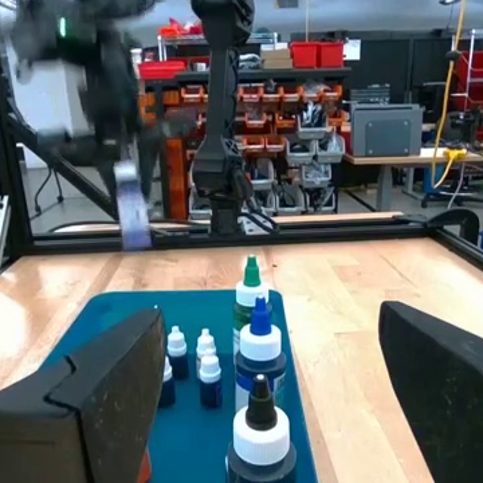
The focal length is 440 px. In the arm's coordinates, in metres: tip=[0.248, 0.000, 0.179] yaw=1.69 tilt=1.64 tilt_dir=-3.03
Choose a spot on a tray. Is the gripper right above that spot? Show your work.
Tray: at (187, 463)
Going straight down, the gripper lands: below the picture
Gap right in the picture ≈ -0.051 m
Gap up in the picture ≈ 0.155 m
Picture right, in the arm's axes = (cos(yaw), sin(yaw)) = (cos(1.69), sin(1.69)) = (-0.119, 0.993)
Picture up, in the arm's axes = (-sin(yaw), cos(yaw)) = (-0.993, -0.119)
Move = gap right * picture right + gap up * picture up = -0.051 * (-0.119, 0.993) + 0.155 * (-0.993, -0.119) = (-0.148, -0.069) m
New position = tip + move = (0.248, 0.000) + (-0.148, -0.069) = (0.100, -0.069) m
Distance to move = sqrt((-0.148)^2 + (-0.069)^2) = 0.163 m
Lined up (within 0.02 m)? 0.163 >= 0.02, so no
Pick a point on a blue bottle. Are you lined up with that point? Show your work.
Blue bottle: at (262, 360)
Going straight down, the gripper lands: below the picture
Gap right in the picture ≈ 0.005 m
Gap up in the picture ≈ 0.148 m
Picture right, in the arm's axes = (cos(yaw), sin(yaw)) = (cos(1.69), sin(1.69)) = (-0.119, 0.993)
Picture up, in the arm's axes = (-sin(yaw), cos(yaw)) = (-0.993, -0.119)
Move = gap right * picture right + gap up * picture up = 0.005 * (-0.119, 0.993) + 0.148 * (-0.993, -0.119) = (-0.148, -0.013) m
New position = tip + move = (0.248, 0.000) + (-0.148, -0.013) = (0.100, -0.013) m
Distance to move = sqrt((-0.148)^2 + (-0.013)^2) = 0.149 m
Lined up (within 0.02 m)? 0.149 >= 0.02, so no
